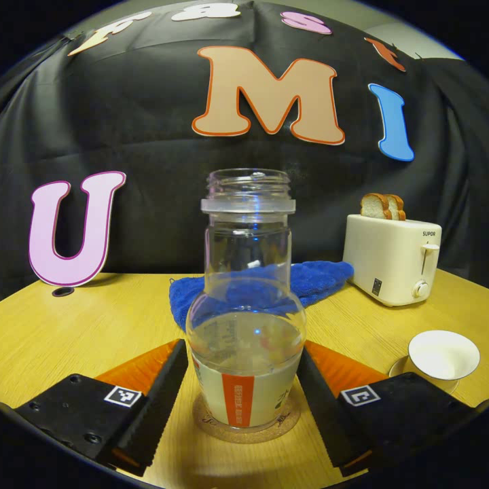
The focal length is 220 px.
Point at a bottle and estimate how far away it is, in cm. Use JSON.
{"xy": [246, 313], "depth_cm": 9.3}
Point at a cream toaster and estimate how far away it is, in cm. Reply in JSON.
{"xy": [391, 246], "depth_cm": 28.0}
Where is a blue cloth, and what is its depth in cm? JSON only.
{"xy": [318, 277], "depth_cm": 36.7}
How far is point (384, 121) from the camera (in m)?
0.394
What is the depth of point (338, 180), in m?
0.444
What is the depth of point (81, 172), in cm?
36.7
